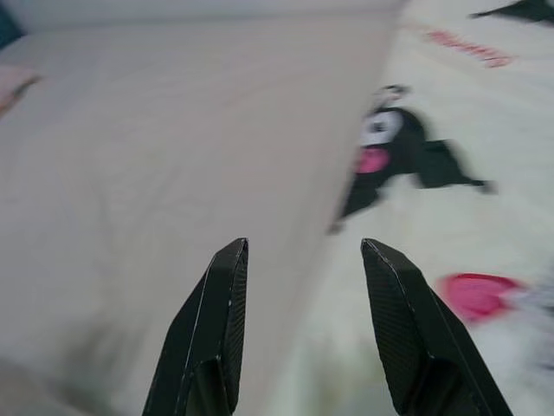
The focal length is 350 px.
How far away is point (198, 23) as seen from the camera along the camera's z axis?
958 mm

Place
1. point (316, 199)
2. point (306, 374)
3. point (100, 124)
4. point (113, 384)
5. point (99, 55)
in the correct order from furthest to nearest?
point (99, 55) → point (100, 124) → point (316, 199) → point (113, 384) → point (306, 374)

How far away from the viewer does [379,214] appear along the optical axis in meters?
0.397

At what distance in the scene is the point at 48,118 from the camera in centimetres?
82.3

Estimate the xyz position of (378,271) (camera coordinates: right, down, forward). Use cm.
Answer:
(2.7, 1.7, 9.5)

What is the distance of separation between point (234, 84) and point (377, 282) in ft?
2.433

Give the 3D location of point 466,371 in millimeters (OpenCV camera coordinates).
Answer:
(34, 30, 65)

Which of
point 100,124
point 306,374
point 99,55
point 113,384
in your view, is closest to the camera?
point 306,374

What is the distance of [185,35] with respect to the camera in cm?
93.1

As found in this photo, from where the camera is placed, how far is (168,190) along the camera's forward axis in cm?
56.7

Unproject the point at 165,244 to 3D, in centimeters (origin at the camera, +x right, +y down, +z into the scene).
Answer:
(-15.6, 5.4, 49.8)

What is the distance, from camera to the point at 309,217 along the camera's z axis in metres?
0.466

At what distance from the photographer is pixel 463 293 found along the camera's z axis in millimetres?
327

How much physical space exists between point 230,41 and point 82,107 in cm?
37.9

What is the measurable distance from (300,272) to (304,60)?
53.4cm

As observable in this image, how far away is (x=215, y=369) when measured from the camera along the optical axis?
6.7 centimetres

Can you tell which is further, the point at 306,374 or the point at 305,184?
the point at 305,184

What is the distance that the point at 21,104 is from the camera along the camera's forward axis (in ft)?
2.907

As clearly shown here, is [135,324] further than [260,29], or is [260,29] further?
[260,29]

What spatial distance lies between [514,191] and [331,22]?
0.623m

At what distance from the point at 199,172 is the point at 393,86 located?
325 millimetres

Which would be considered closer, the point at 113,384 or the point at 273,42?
the point at 113,384

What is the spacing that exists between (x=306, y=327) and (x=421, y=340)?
275 millimetres
